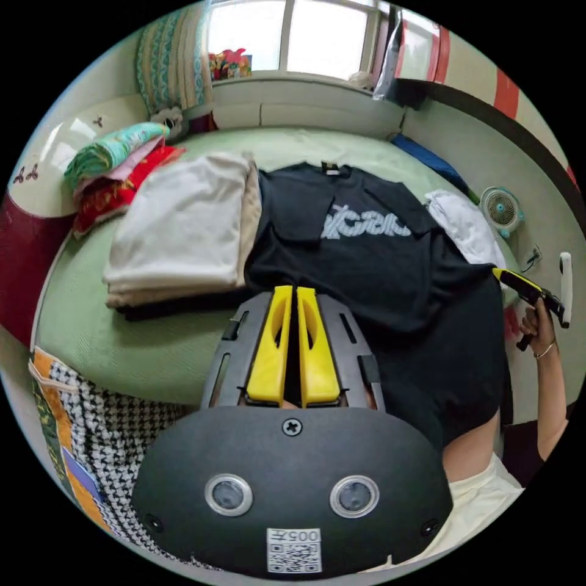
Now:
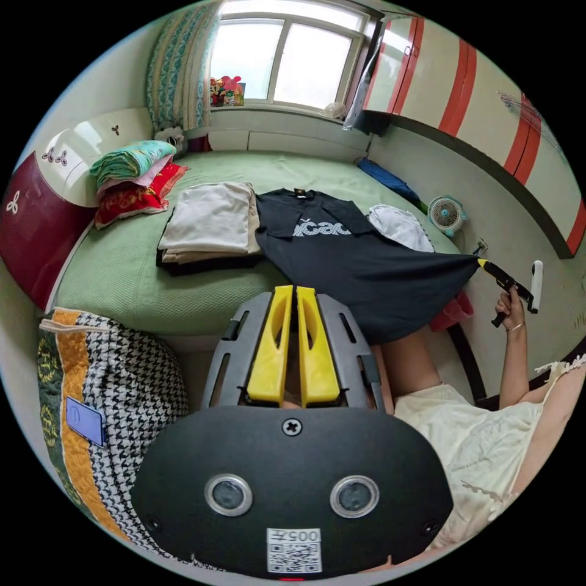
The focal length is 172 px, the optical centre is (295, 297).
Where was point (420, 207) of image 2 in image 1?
[470, 197]
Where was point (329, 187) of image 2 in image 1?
[367, 163]
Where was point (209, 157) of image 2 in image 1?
[214, 135]
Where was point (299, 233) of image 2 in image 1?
[332, 232]
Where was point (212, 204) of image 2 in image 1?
[180, 193]
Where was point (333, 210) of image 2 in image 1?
[380, 193]
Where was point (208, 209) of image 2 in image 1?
[172, 201]
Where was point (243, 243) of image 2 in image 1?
[227, 264]
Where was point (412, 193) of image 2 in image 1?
[459, 178]
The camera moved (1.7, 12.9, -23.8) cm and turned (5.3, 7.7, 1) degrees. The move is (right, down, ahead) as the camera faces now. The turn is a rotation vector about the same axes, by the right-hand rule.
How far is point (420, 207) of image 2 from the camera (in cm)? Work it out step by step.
Match in image 1: (470, 197)
Lens distortion: too large to triangulate
Estimated depth ≈ 116.7 cm
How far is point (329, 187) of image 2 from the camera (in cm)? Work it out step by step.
Match in image 1: (367, 163)
Lens distortion: too large to triangulate
Estimated depth ≈ 91.6 cm
